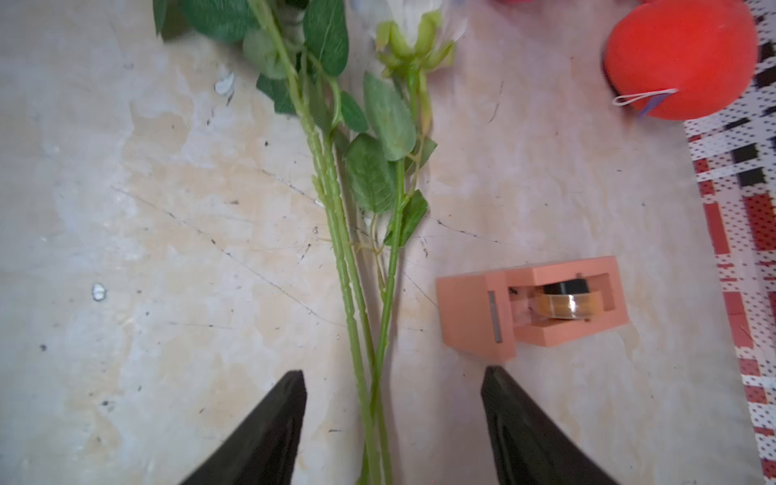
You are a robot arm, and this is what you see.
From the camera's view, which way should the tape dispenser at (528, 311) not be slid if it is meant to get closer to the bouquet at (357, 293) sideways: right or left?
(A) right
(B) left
(A)
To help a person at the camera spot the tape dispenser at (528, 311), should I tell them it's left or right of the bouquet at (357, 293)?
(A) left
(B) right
(B)
